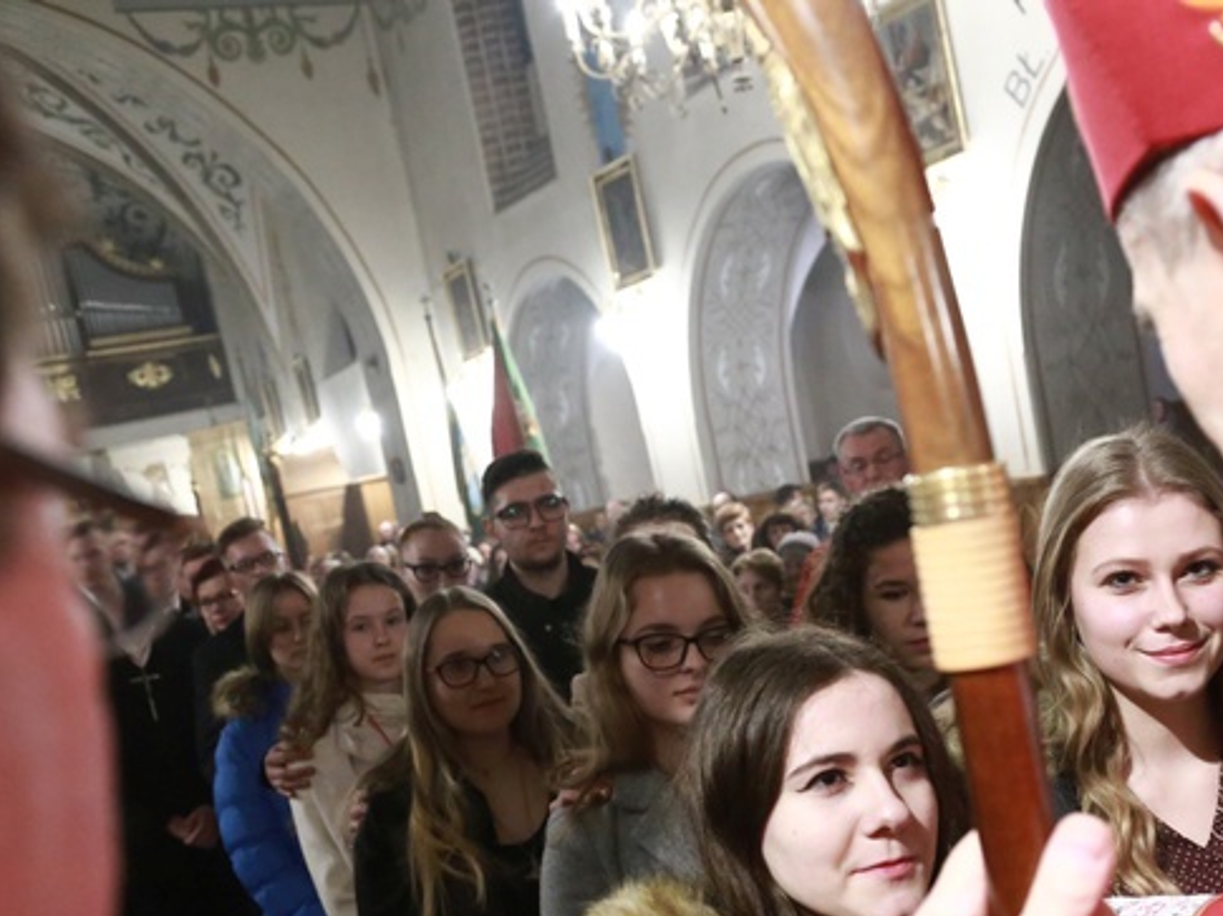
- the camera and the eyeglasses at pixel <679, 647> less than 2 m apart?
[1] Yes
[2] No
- [2] No
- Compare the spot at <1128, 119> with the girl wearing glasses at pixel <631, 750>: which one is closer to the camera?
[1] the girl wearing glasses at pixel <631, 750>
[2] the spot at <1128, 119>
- [2] the spot at <1128, 119>
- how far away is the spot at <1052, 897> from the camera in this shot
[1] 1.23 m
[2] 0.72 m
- [1] 1.23 m
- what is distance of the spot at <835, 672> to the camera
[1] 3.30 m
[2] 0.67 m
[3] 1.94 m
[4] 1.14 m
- [3] 1.94 m
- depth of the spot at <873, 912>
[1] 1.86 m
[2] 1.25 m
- [1] 1.86 m
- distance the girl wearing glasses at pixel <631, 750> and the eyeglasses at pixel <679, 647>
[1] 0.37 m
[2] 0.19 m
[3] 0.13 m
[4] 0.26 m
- [3] 0.13 m
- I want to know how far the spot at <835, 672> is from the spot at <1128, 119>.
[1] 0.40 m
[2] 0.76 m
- [2] 0.76 m
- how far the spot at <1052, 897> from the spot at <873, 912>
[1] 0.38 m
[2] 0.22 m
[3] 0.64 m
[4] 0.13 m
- [3] 0.64 m
